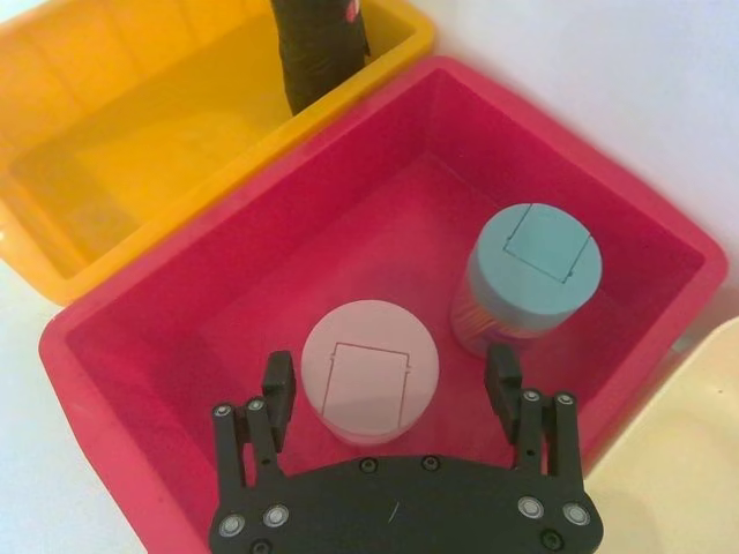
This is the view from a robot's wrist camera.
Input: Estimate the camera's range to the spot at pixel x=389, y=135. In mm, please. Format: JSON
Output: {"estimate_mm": 253}
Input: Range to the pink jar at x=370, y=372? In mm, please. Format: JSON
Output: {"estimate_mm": 159}
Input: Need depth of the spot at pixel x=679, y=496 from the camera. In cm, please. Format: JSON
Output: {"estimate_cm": 21.8}
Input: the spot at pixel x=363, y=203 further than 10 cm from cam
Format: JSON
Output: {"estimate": true}
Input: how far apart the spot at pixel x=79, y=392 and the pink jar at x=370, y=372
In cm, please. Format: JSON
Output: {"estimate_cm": 11.0}
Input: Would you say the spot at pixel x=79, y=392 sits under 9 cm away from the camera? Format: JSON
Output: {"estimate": false}
